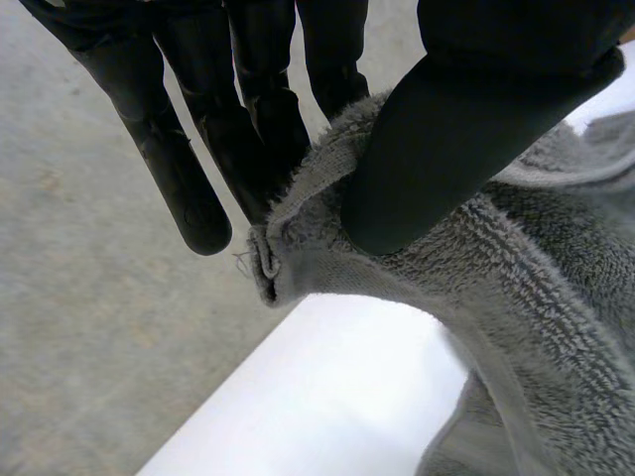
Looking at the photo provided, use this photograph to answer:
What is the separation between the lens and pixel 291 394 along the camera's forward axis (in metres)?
0.507

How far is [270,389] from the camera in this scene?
0.551m

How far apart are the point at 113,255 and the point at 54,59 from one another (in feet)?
0.969

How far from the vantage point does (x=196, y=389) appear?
0.650 metres

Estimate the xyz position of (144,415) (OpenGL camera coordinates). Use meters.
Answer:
(-0.277, -0.277, -0.614)

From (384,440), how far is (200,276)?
16.32 inches

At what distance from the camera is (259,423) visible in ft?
1.634

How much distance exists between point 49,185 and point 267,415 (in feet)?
1.469

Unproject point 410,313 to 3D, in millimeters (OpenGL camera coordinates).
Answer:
(113, -89, -478)

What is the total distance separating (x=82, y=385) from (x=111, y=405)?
53mm

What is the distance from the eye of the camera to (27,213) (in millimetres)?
547

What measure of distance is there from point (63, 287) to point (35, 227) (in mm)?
94

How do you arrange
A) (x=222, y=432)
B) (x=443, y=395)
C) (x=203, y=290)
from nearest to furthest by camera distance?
(x=443, y=395), (x=222, y=432), (x=203, y=290)

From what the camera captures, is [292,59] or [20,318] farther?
[292,59]

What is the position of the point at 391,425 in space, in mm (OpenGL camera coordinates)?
(68, -172, -361)

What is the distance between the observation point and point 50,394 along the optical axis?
1.838ft

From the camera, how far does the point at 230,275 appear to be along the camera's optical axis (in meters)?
0.676

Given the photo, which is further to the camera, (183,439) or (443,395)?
(183,439)

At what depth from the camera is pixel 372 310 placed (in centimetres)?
54.1

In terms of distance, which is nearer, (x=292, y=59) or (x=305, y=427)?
(x=305, y=427)

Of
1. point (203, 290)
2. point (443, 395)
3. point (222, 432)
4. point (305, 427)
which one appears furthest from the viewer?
point (203, 290)

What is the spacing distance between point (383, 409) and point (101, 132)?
552 millimetres

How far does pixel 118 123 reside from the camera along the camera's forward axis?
59.6 cm
